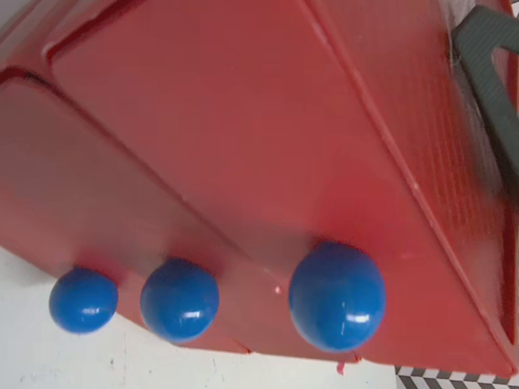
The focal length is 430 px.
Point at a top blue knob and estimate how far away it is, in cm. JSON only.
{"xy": [337, 296], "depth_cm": 12.4}
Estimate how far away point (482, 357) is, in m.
0.17
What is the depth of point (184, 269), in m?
0.17
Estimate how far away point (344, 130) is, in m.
0.10
